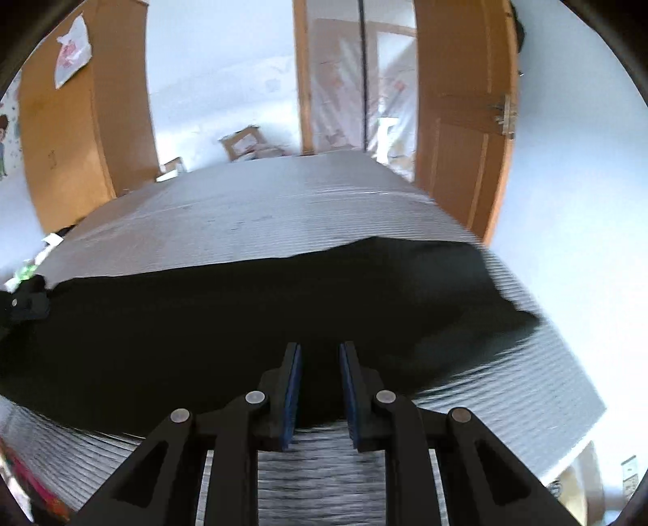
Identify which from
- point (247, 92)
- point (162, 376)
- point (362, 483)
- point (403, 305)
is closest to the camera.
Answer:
point (362, 483)

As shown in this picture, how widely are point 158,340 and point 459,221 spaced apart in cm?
133.4

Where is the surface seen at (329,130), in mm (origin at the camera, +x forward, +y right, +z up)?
(1492, 52, 1057)

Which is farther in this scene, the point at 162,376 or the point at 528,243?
the point at 528,243

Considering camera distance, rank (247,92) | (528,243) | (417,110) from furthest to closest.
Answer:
1. (417,110)
2. (247,92)
3. (528,243)

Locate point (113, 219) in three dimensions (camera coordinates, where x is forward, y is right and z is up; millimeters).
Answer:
(368, -435, 134)

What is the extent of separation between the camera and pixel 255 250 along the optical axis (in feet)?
0.711

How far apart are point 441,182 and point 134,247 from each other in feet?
4.898

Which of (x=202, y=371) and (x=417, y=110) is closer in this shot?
(x=202, y=371)

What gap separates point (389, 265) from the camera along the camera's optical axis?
0.180 meters

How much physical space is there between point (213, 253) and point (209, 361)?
12.6cm

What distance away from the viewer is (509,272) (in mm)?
179

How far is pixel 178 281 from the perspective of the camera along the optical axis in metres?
0.177

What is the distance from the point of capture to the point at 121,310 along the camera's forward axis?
151 mm

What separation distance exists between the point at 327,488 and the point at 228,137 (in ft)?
4.982

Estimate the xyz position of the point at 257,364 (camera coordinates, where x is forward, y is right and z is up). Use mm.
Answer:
(121, -33, -42)

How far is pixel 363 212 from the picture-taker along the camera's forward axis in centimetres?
27.1

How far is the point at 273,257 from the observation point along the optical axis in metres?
0.203

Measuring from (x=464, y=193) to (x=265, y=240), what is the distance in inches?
46.30

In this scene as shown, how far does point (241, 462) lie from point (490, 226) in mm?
1140

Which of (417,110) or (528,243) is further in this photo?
(417,110)

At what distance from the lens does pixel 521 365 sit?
0.108 meters

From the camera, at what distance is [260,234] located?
0.240 metres
